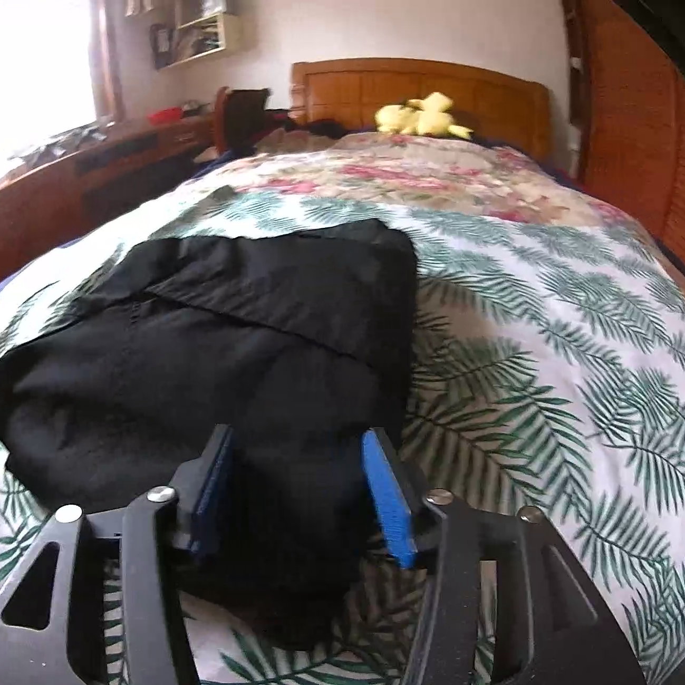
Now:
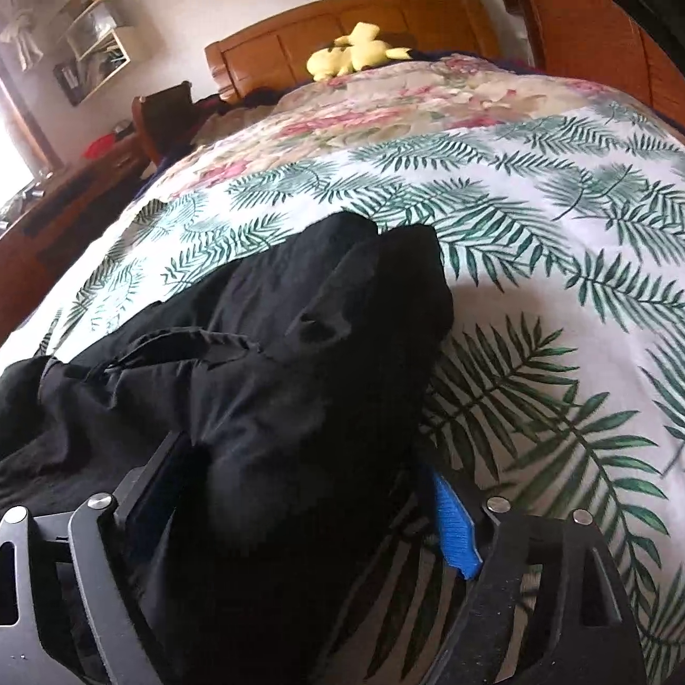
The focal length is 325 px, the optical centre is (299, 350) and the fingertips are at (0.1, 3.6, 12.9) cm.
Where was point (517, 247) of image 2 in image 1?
[513, 304]
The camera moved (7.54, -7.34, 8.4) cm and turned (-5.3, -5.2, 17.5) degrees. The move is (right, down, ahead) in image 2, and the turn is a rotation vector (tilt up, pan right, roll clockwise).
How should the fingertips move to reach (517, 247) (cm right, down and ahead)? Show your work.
Same point in image 1: (513, 304)
Lens distortion: too large to triangulate
Estimated depth: about 17.7 cm
Right of the camera: about 14.8 cm
Down from the camera: about -7.0 cm
From the fingertips = (right, down, depth) - fingertips = (14.8, -7.0, 17.7) - (0.1, 3.6, 12.9) = (14.7, -10.6, 4.8) cm
Between the fingers? no
